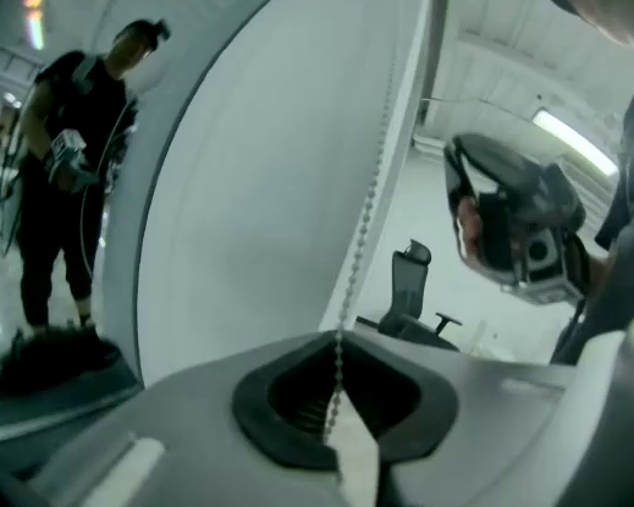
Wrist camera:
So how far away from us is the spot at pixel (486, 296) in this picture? 1746 millimetres, roughly.
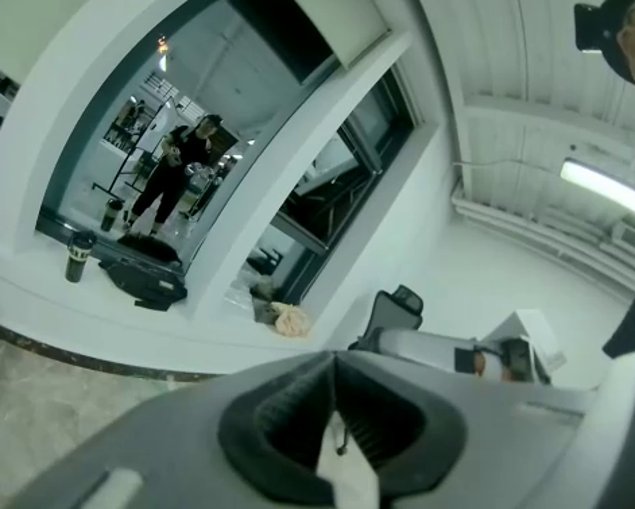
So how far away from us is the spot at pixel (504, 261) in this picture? 1802 millimetres, roughly.
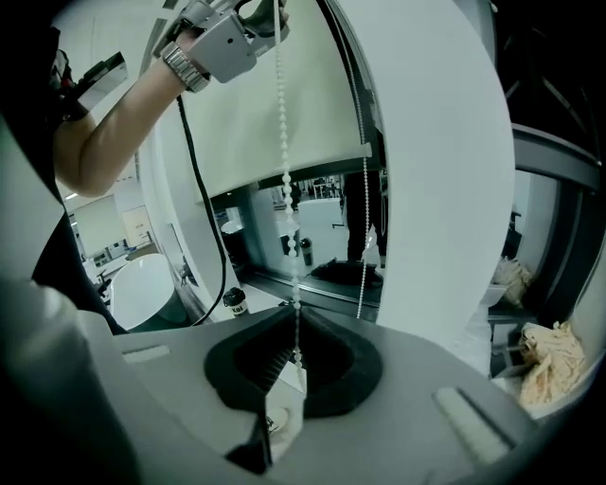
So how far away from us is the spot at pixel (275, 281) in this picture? 796 millimetres, roughly.
